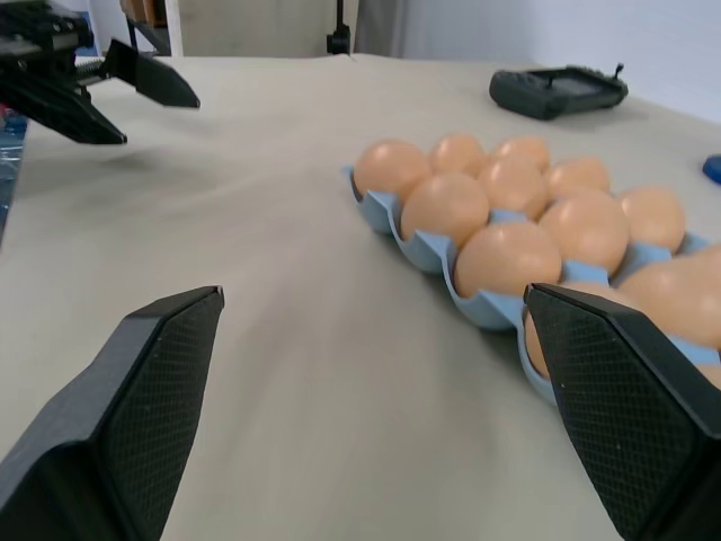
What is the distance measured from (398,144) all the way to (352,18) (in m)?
0.987

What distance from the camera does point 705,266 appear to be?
0.184 meters

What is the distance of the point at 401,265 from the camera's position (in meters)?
0.251

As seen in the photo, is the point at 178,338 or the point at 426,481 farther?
the point at 426,481

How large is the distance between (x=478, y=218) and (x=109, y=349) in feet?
0.609

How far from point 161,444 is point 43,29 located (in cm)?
28.7

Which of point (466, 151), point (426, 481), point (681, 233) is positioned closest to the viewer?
point (426, 481)

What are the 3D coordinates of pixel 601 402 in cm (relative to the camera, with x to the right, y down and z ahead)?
(4.1, 2.3, 7.4)

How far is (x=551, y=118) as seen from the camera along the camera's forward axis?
1.792ft

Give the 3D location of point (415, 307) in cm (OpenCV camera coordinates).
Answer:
(3.0, 1.9, 22.1)

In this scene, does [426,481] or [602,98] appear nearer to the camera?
[426,481]

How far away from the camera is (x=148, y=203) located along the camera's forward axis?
0.906 ft

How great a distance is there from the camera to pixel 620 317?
0.242 ft

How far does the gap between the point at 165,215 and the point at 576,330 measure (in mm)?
244

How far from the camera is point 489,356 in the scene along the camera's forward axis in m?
0.197

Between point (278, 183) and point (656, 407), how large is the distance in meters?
0.285

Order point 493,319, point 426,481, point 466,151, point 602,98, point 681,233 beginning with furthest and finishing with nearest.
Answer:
point 602,98, point 466,151, point 681,233, point 493,319, point 426,481

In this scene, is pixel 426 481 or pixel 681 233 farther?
pixel 681 233

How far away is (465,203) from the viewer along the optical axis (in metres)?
0.221

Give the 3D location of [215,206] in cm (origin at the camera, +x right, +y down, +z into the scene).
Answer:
(-8.7, -3.9, 28.1)

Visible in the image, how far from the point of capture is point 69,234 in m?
0.242

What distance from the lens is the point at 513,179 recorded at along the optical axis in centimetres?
24.5

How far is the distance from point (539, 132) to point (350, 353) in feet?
1.379
